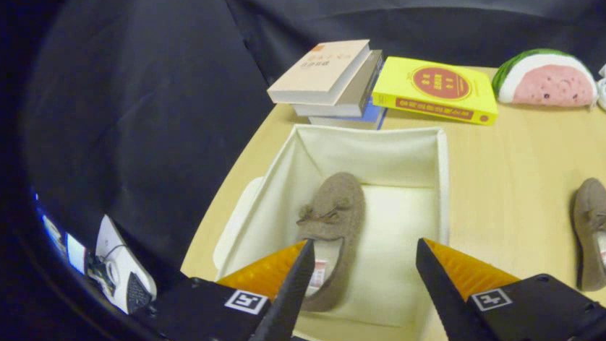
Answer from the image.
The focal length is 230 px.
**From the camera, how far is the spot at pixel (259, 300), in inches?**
3.3 inches.

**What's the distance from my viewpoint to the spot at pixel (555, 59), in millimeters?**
213 millimeters.

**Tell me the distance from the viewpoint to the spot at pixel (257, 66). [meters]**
0.941 meters.

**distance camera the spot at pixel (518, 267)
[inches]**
7.5 inches.

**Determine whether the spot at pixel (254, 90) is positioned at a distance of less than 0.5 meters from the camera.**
No.

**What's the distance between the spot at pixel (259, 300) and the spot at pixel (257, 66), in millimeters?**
1053 millimeters.

